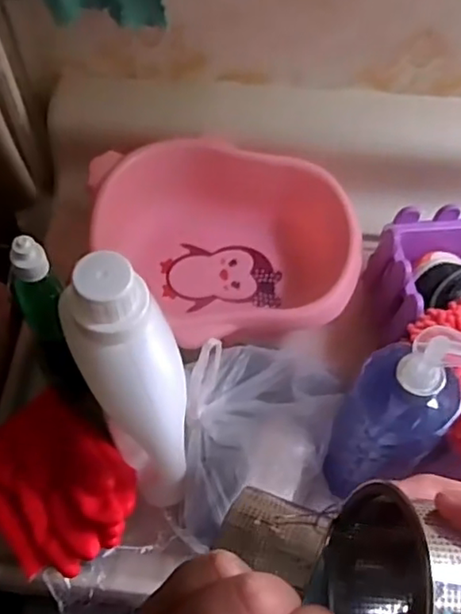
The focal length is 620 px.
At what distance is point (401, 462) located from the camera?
51.1 cm

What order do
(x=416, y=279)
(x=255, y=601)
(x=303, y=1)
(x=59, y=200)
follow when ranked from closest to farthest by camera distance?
(x=255, y=601) → (x=416, y=279) → (x=303, y=1) → (x=59, y=200)

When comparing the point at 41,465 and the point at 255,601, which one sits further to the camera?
the point at 41,465

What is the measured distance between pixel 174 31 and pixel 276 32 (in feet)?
0.370

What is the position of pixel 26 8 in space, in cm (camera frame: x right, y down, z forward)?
(-22.6, -31.4, 76.4)

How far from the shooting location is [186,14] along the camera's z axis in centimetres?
75.4

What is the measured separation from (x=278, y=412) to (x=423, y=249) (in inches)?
11.40

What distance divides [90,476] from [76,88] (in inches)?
19.22

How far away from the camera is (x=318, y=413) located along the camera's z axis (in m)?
0.582

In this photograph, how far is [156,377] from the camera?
1.609 ft

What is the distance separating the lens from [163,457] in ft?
1.635

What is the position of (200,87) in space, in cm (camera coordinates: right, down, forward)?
(-3.8, -24.8, 81.7)

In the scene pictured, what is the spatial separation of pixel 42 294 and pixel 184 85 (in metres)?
0.357

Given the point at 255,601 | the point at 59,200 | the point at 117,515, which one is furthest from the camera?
the point at 59,200

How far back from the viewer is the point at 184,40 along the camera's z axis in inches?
30.62

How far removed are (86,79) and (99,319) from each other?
0.446m

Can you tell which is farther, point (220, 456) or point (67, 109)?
point (67, 109)

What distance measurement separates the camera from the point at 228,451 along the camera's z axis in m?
0.537

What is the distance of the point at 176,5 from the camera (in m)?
0.742

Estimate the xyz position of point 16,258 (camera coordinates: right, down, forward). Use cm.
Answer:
(-18.1, -3.6, 53.7)

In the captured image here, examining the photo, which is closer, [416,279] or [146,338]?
[146,338]

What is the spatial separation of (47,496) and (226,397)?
192 millimetres

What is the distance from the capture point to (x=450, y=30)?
2.476ft
